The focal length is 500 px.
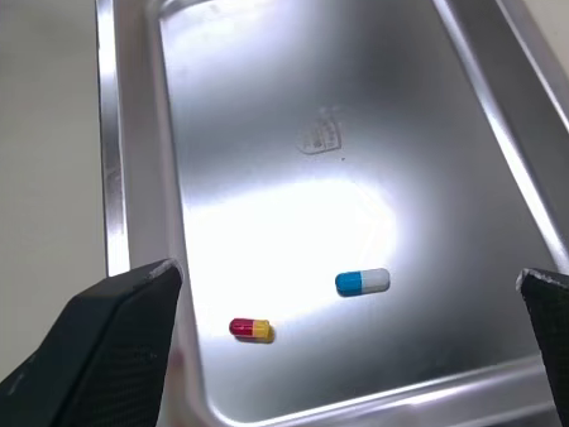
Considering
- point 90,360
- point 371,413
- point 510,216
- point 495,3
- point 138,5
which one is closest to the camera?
point 90,360

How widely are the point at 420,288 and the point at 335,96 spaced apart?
0.376ft

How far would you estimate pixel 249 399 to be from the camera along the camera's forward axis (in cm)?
19.7

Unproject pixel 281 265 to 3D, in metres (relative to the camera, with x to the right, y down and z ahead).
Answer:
(-0.001, 0.024, 0.224)

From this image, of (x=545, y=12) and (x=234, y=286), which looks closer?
(x=234, y=286)

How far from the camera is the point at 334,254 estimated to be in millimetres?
223

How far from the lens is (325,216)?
0.763 ft

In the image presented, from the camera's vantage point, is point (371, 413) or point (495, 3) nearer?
point (371, 413)

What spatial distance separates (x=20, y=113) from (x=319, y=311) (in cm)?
20.9

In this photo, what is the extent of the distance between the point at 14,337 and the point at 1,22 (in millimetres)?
214

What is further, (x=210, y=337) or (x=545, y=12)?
(x=545, y=12)

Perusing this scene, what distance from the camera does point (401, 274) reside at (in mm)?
215

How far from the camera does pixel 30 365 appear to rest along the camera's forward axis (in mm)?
62

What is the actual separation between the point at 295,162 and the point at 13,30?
0.694ft

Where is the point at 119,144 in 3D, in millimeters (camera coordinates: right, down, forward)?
(-76, -31, 236)

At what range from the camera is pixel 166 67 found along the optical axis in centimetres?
28.8

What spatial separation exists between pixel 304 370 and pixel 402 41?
18.7cm

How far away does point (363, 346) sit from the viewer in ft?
0.668

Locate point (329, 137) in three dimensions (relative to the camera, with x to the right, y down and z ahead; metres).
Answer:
(0.023, -0.038, 0.254)

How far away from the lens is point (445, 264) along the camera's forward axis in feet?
0.704

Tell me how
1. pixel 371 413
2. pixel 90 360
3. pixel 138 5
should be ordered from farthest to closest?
pixel 138 5, pixel 371 413, pixel 90 360

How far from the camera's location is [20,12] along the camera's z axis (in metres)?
0.335

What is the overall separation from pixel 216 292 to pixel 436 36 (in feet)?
0.604
